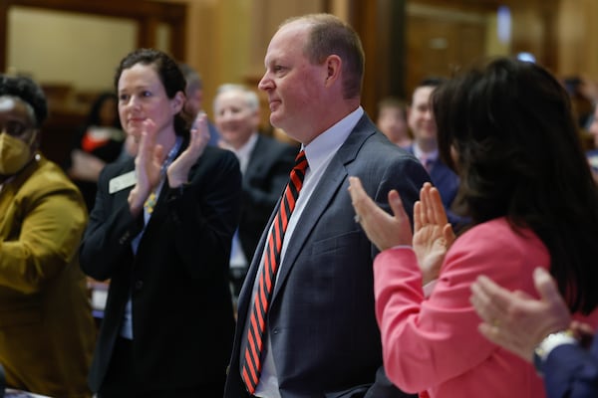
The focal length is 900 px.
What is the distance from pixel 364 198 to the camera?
171 cm

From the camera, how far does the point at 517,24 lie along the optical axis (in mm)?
9391

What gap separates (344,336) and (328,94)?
0.59 m

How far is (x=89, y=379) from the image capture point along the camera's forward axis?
8.86 feet

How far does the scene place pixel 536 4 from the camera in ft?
30.7

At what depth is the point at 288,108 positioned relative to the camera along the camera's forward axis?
2.18m

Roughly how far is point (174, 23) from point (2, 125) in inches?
228

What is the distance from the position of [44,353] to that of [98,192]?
0.57 meters

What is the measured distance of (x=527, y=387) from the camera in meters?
1.55

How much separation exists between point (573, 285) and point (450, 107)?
377 millimetres

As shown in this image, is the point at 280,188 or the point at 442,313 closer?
the point at 442,313

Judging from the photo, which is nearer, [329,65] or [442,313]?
[442,313]

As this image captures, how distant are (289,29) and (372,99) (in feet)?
18.0

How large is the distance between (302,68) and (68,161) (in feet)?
14.5

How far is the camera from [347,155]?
212 centimetres

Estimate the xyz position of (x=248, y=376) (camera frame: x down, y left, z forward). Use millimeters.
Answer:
(413, 117, 2100)

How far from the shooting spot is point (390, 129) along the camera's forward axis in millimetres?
6391

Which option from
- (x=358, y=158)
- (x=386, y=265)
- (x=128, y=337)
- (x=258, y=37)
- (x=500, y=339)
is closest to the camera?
(x=500, y=339)

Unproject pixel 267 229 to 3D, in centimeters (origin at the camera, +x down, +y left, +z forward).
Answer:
(8, 8, 229)

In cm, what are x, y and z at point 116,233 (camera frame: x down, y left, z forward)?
(10, 53, 260)

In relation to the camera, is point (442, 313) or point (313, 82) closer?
point (442, 313)

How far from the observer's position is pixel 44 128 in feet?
28.6

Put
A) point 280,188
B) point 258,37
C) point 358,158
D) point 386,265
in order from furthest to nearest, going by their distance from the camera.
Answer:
point 258,37 > point 280,188 > point 358,158 > point 386,265
